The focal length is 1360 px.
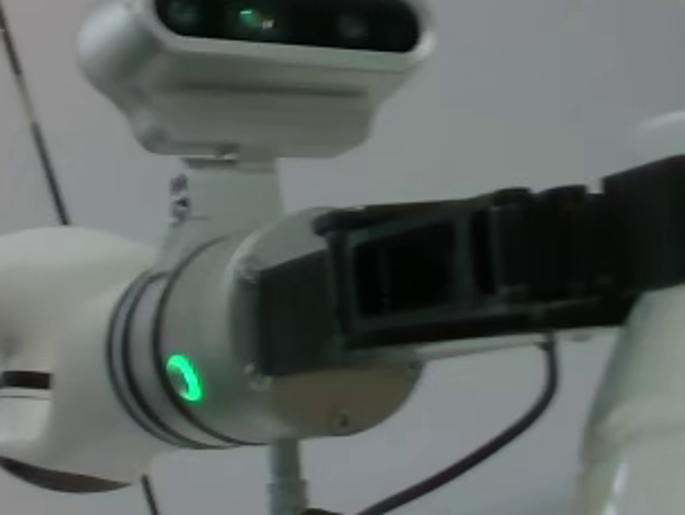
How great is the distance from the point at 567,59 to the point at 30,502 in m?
0.42

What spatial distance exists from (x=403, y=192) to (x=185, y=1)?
1.664 feet

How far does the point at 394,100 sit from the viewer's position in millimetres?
835

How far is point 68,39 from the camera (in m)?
0.80

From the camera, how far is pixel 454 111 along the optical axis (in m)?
0.84

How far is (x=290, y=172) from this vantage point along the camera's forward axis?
0.82 m

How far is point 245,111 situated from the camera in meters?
0.37

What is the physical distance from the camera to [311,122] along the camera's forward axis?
378 millimetres

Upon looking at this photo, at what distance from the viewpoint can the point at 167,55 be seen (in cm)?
33.4

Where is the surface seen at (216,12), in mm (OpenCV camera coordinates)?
(-31, -60, 340)

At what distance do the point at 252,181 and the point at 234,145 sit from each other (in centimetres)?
1.3

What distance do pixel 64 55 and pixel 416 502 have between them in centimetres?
34.5

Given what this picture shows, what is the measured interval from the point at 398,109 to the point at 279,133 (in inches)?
18.33

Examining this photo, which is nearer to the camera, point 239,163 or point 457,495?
point 239,163

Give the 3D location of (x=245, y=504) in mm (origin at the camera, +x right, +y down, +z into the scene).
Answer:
(-59, 151, 837)

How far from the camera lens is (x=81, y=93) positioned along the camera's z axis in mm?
803

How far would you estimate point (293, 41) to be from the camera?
34.9 centimetres

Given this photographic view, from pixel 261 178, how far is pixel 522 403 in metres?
0.52

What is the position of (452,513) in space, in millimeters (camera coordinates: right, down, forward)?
(70, 164, 863)
